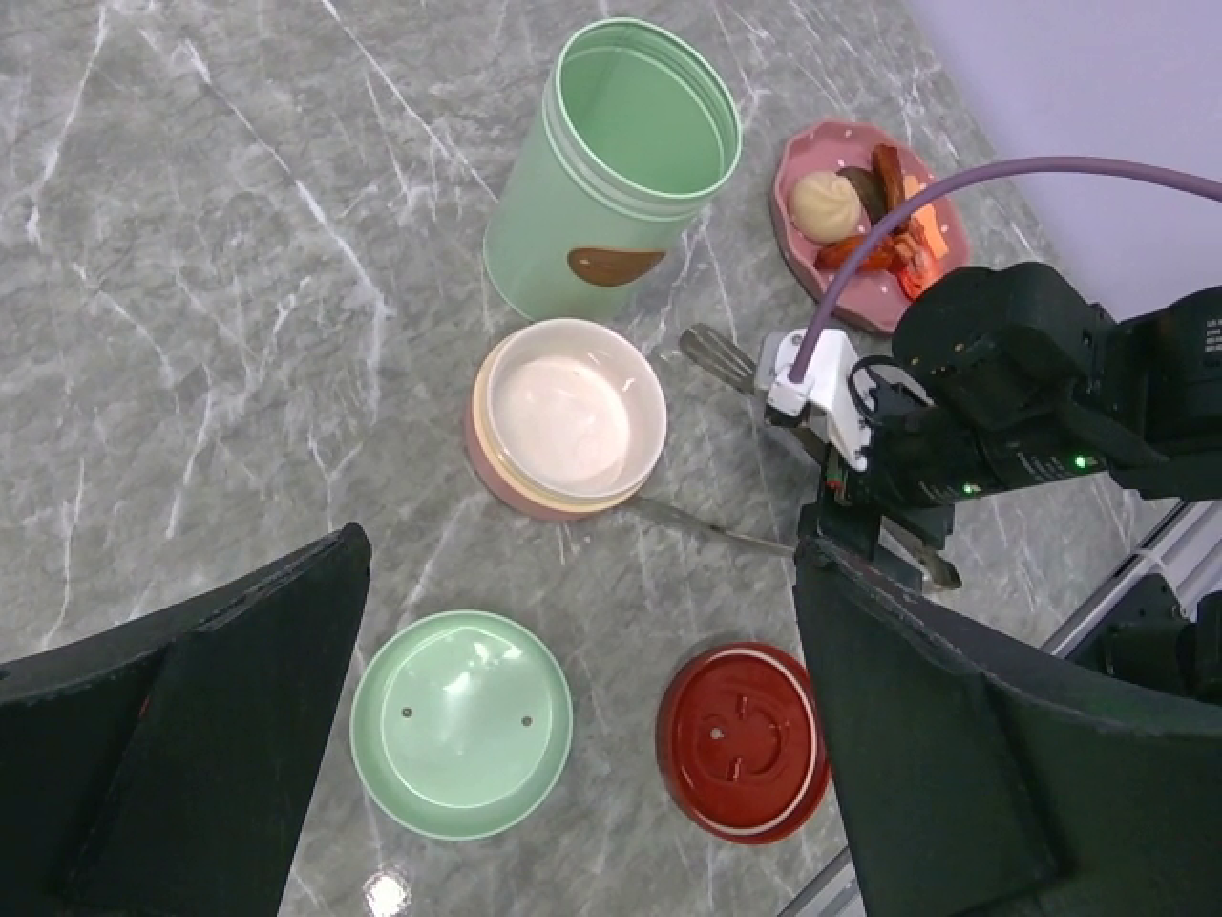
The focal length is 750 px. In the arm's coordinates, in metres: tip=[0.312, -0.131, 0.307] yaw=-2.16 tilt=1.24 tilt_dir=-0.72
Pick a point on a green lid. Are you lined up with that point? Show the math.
Green lid: pixel (464, 705)
Going straight down, the gripper lands at: (406, 657)
Offset right in the picture ≈ 0.034 m
Offset up in the picture ≈ -0.023 m
Picture right, in the arm's axes = (cos(yaw), sin(yaw)) = (cos(-2.16), sin(-2.16)) = (-0.556, -0.831)
Picture up, in the arm's axes = (-sin(yaw), cos(yaw)) = (0.831, -0.556)
Move = offset right × picture right + offset up × picture up = 0.034 × (-0.556, -0.831) + (-0.023) × (0.831, -0.556) = (-0.038, -0.015) m
New position = tip + move = (0.312, -0.131) + (-0.038, -0.015) = (0.274, -0.146) m
Distance to move = √((-0.038)² + (-0.015)²) = 0.041 m
Lined up (within 0.02 m)? 0.041 ≥ 0.02, so no
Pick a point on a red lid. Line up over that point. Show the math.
Red lid: pixel (739, 744)
Going straight down, the gripper lands at: (406, 657)
Offset right in the picture ≈ 0.207 m
Offset up in the picture ≈ -0.042 m
Picture right, in the arm's axes = (cos(yaw), sin(yaw)) = (cos(-2.16), sin(-2.16)) = (-0.556, -0.831)
Picture up, in the arm's axes = (-sin(yaw), cos(yaw)) = (0.831, -0.556)
Move = offset right × picture right + offset up × picture up = 0.207 × (-0.556, -0.831) + (-0.042) × (0.831, -0.556) = (-0.150, -0.149) m
New position = tip + move = (0.312, -0.131) + (-0.150, -0.149) = (0.162, -0.280) m
Distance to move = √((-0.150)² + (-0.149)²) = 0.211 m
Lined up before the move (within 0.02 m)? 0.211 ≥ 0.02, so no
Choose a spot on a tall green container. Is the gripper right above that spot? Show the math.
Tall green container: pixel (634, 138)
Going straight down, the gripper lands at: (406, 657)
Offset right in the picture ≈ 0.092 m
Offset up in the picture ≈ 0.301 m
Picture right, in the arm's axes = (cos(yaw), sin(yaw)) = (cos(-2.16), sin(-2.16)) = (-0.556, -0.831)
Picture up, in the arm's axes = (-sin(yaw), cos(yaw)) = (0.831, -0.556)
Move = offset right × picture right + offset up × picture up = 0.092 × (-0.556, -0.831) + 0.301 × (0.831, -0.556) = (0.199, -0.244) m
New position = tip + move = (0.312, -0.131) + (0.199, -0.244) = (0.511, -0.375) m
Distance to move = √(0.199² + (-0.244)²) = 0.315 m
Lined up (within 0.02 m)? 0.315 ≥ 0.02, so no
